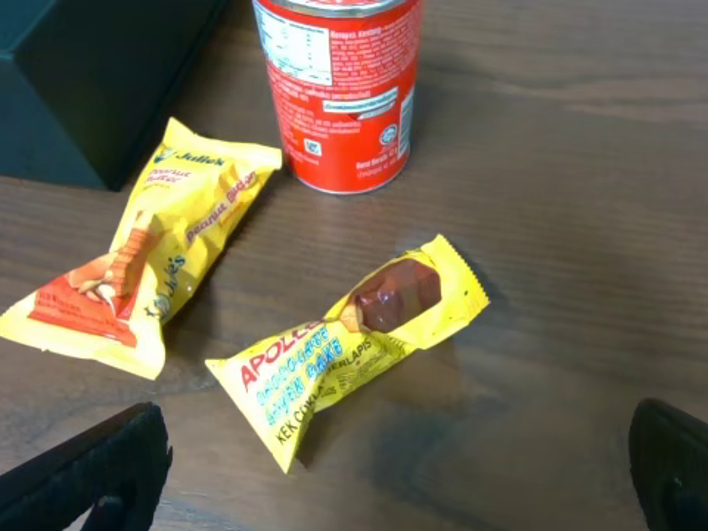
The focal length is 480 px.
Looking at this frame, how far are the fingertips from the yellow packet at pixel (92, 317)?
Roughly 13.7 cm

